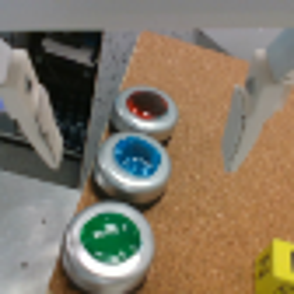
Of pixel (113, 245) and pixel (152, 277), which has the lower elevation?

pixel (152, 277)

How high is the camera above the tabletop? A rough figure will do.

282 mm

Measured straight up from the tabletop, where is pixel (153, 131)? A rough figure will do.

34 mm

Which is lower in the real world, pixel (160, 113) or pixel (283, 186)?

pixel (283, 186)

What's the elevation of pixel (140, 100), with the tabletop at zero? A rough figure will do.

41 mm

